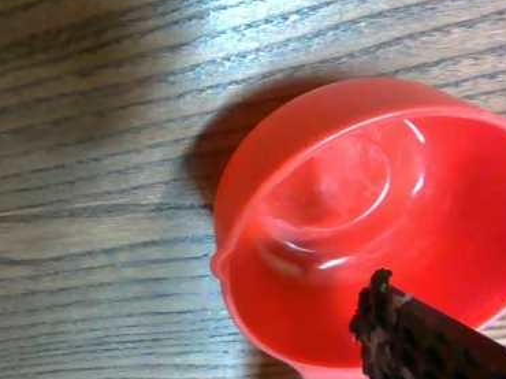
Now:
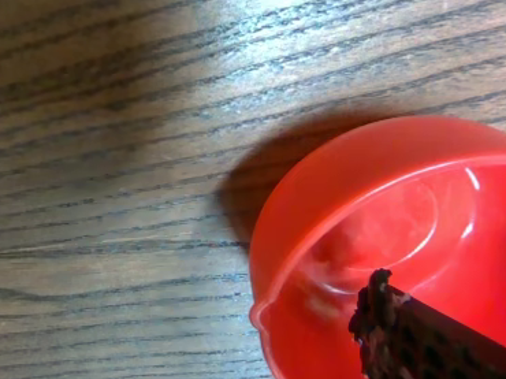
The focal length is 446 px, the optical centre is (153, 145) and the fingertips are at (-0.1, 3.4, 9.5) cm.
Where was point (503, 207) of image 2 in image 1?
[447, 164]
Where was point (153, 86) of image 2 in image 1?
[121, 53]
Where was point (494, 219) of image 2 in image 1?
[440, 176]
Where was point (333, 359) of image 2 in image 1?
[294, 313]
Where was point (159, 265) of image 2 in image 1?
[130, 228]
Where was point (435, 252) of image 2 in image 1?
[387, 210]
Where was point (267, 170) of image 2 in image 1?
[231, 134]
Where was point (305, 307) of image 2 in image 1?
[265, 261]
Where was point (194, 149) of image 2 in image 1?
[161, 115]
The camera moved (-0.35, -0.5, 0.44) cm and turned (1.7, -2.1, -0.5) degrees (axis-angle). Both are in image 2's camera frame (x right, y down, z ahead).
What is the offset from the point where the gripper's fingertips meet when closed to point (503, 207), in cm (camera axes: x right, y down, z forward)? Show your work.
Same point in image 1: (447, 164)
Lens distortion: small
With the camera's turn undone = (447, 164) rotated by (-1.7, 2.1, 0.5) degrees = (471, 181)
Shift in x = 471 - 503 = -32 px
Pixels from centre = 471 - 153 = 318 px
Depth = (focal length · move right - pixels from centre · move ahead) / shift = (446 · (-0.35) - 318 · 0.44) / (-32) = (-156.1 - 139.92) / (-32) = -296.02 / (-32) = 9.3 cm
Right of the camera = (x - centre x) · depth / focal length = (503 - 153) · 9.3 / 446 = 7.3 cm
Down from the camera = (y - centre y) · depth / focal length = (207 - 145) · 9.3 / 446 = 1.3 cm
From the fingertips = (right, down, depth) - fingertips = (7.3, 1.3, 9.3) - (-0.1, 3.4, 9.5) = (7.4, -2.1, -0.2) cm
Between the fingers? no
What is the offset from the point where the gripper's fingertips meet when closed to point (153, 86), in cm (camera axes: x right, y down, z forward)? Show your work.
Same point in image 1: (121, 53)
Lens distortion: small
With the camera's turn undone = (121, 53) rotated by (-1.7, 2.1, 0.5) degrees = (138, 67)
Shift in y = 67 - 86 = -19 px
Pixels from centre = 67 - 145 = -78 px
Depth = (focal length · move down - pixels from centre · move ahead) / shift = (446 · (-0.5) - (-78) · 0.44) / (-19) = (-223 - (-34.32)) / (-19) = -188.68 / (-19) = 9.9 cm
Right of the camera = (x - centre x) · depth / focal length = (153 - 153) · 9.9 / 446 = 0.0 cm
Down from the camera = (y - centre y) · depth / focal length = (86 - 145) · 9.9 / 446 = -1.3 cm
From the fingertips = (right, down, depth) - fingertips = (0.0, -1.3, 9.9) - (-0.1, 3.4, 9.5) = (0.1, -4.7, 0.4) cm
Between the fingers? no
